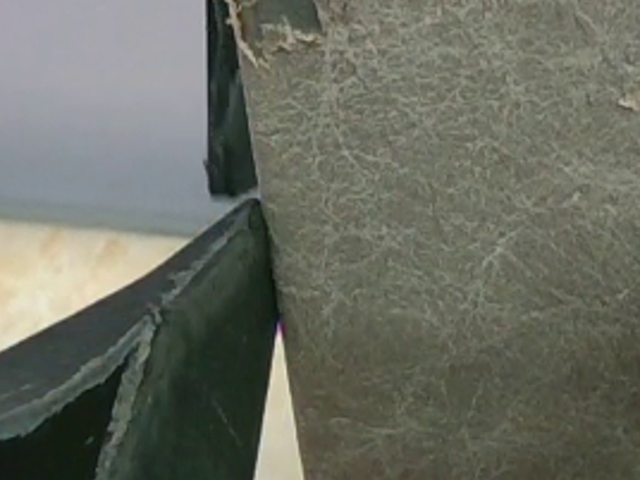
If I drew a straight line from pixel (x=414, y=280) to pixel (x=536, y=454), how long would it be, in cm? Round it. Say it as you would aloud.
Four centimetres.
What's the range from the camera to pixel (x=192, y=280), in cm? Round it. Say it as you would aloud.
Eleven centimetres.
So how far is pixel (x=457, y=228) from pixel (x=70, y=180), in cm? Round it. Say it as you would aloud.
Eighty-three centimetres.
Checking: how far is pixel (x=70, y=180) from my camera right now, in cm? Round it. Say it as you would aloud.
Ninety-two centimetres.
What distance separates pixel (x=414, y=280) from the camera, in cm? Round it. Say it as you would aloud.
Fourteen centimetres.
